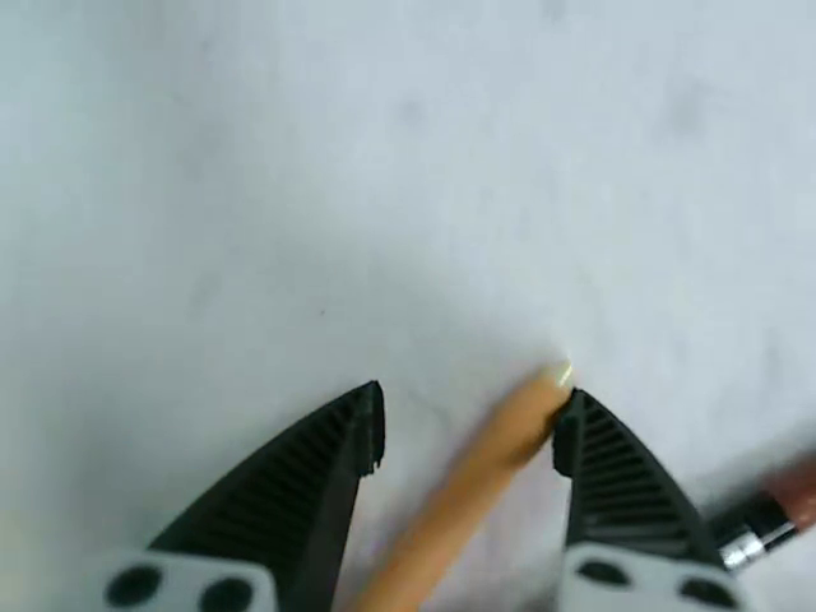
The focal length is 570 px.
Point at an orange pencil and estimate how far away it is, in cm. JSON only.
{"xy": [472, 485], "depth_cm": 14.4}
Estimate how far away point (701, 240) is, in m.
0.138
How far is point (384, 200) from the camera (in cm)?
14.7
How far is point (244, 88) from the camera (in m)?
0.147
